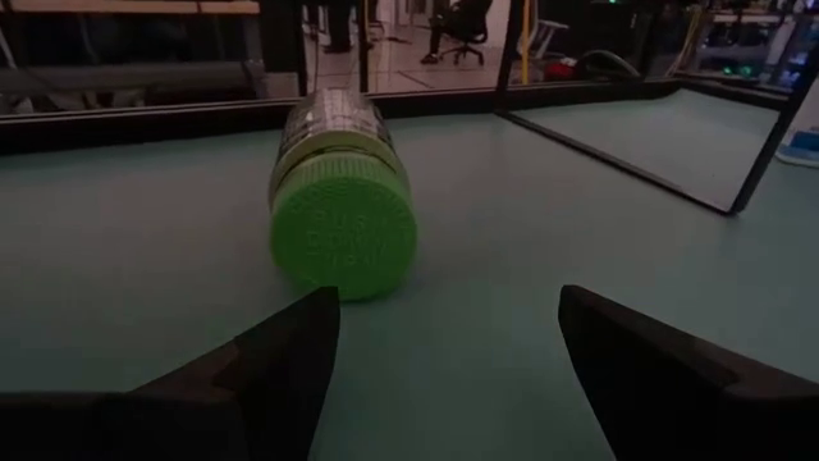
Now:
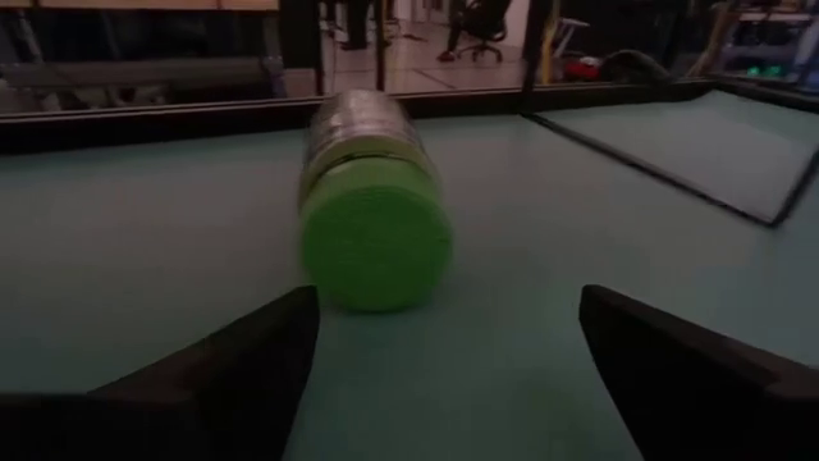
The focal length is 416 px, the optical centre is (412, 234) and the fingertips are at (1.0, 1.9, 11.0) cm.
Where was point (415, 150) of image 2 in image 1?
[382, 145]
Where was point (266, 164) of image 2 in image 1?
[242, 166]
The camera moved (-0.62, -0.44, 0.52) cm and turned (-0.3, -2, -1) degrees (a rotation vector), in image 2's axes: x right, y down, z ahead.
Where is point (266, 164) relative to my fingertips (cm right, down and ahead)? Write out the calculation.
Match in image 1: (242, 166)
Lens distortion: small
Corrected for the turn = (242, 166) rotated by (0.3, 2, 1) degrees = (260, 162)
Disparity in x = 260 − 266 = -6 px, too small to triangulate
Depth ≈ 28.1 cm
Right of the camera = (x − centre x) × depth / focal length = (266 − 412) × 28.1 / 416 = -9.9 cm
Down from the camera = (y − centre y) × depth / focal length = (164 − 234) × 28.1 / 416 = -4.7 cm
Offset = (right, down, depth) − fingertips = (-9.9, -4.7, 28.1) − (1.0, 1.9, 11.0) = (-10.9, -6.6, 17.1) cm
Would the fingertips close on that exact spot? no
